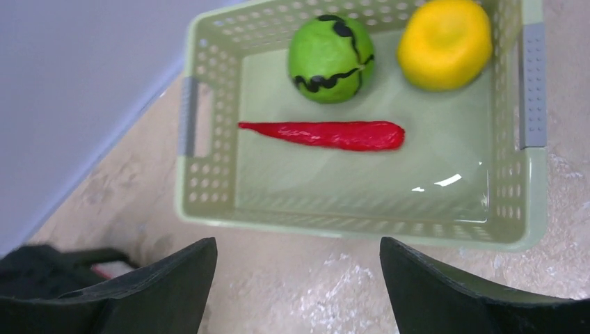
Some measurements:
**The chili — how wide is it in reality? [inches] A rough figure will do.**
Around 1 inch

